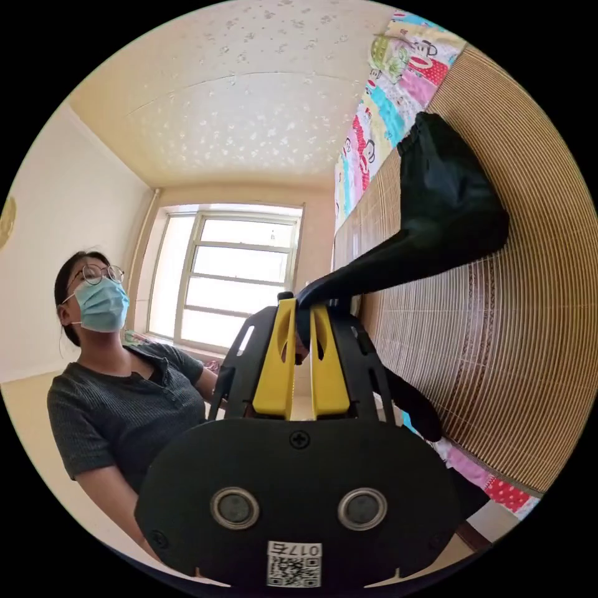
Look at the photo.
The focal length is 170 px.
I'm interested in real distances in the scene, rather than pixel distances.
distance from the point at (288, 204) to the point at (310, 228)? 0.40 m
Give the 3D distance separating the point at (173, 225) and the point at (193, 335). 1.68 m
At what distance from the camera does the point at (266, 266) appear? 2.08 m
